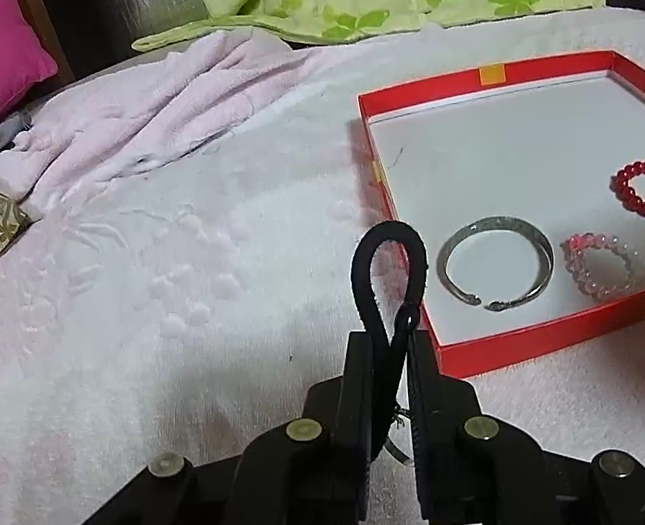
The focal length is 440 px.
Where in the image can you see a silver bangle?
[496, 270]

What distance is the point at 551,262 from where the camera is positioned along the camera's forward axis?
0.710 ft

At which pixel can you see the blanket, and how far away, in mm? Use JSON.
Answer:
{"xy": [168, 313], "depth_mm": 286}

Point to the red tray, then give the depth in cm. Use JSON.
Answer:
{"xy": [534, 349], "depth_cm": 18.4}

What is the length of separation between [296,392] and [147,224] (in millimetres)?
230

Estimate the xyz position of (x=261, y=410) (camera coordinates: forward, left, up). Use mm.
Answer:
(221, 33, -77)

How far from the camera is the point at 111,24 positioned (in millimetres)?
834

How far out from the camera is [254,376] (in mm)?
237

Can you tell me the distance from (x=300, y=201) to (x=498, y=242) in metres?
0.151

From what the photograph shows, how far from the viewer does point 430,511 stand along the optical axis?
68 millimetres

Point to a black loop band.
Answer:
[388,273]

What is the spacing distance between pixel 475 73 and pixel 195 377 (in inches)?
13.18

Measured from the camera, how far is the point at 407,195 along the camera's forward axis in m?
0.295

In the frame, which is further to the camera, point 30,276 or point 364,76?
point 364,76

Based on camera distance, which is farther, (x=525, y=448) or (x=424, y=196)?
(x=424, y=196)

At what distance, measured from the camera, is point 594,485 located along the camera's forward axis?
0.060 meters

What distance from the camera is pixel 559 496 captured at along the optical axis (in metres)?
0.063

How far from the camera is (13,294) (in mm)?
372

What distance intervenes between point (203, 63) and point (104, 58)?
56.6 cm

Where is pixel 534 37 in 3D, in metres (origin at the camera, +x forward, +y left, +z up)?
(0.465, -0.267, 0.290)

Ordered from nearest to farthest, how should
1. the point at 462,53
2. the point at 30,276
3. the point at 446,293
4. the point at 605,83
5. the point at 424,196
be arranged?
the point at 446,293 → the point at 424,196 → the point at 605,83 → the point at 30,276 → the point at 462,53
